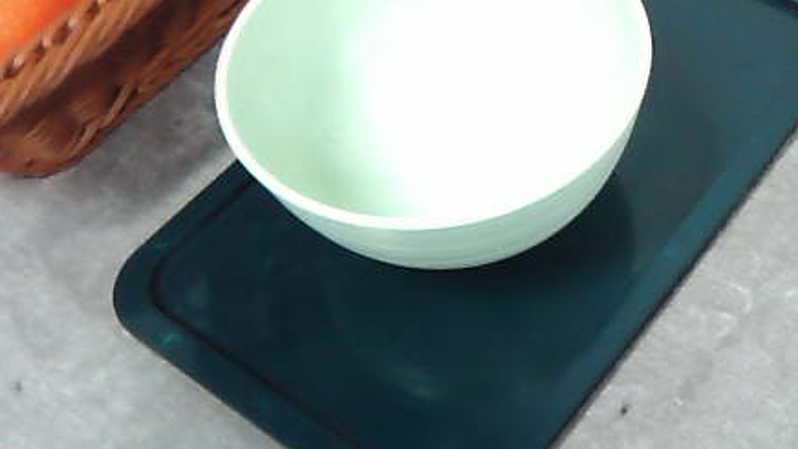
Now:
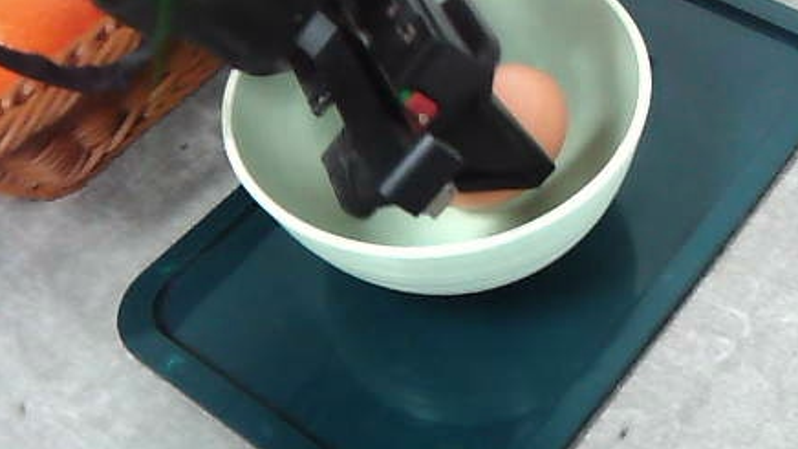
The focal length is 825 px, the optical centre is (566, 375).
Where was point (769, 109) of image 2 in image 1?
[772, 80]
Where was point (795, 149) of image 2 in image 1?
out of view
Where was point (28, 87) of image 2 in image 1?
[19, 59]
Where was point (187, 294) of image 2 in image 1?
[183, 270]
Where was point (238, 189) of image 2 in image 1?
[235, 163]
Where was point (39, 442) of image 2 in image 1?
[36, 420]
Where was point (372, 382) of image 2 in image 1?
[371, 358]
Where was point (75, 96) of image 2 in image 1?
[69, 67]
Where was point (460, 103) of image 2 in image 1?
moved
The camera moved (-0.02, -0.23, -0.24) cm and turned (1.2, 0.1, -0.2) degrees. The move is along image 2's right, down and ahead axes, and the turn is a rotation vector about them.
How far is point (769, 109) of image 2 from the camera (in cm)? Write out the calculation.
Same point in image 1: (772, 80)
Lens distortion: small
With the camera's turn undone = (772, 80) rotated by (-1.2, -0.1, 0.2) degrees = (770, 100)
Disparity in y = 100 - 109 = -9 px, too small to triangulate
Estimated depth ≈ 32.8 cm
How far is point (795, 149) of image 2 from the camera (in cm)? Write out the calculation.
Same point in image 1: out of view, so can't triangulate
Estimated depth ≈ 31.7 cm
